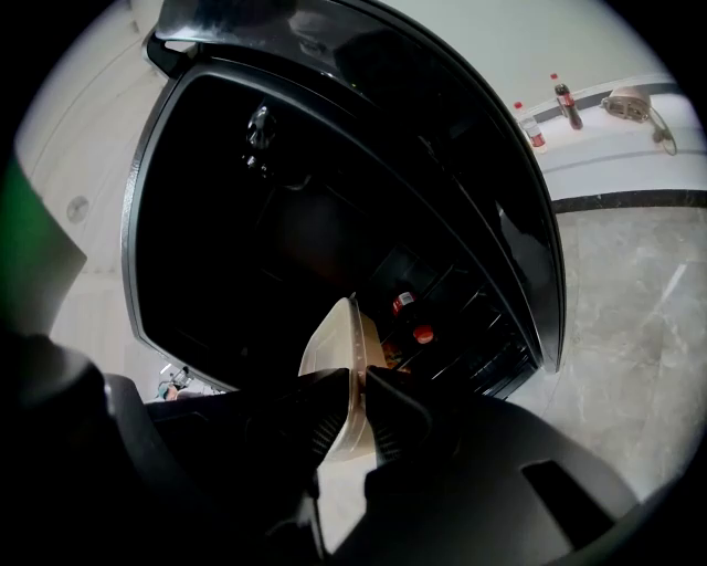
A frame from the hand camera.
camera range to the spot at (359, 390)	4.0 in
depth of the spot at (322, 222)	16.6 in
distance camera to the spot at (314, 242)	17.5 in
distance camera to the spot at (383, 281)	19.9 in
the spot at (375, 273) depth (from camera)	19.5 in
line length the spot at (383, 281) to the spot at (328, 220)	9.4 in
the spot at (293, 203) depth (from camera)	15.5 in
depth of the spot at (328, 220)	16.6 in
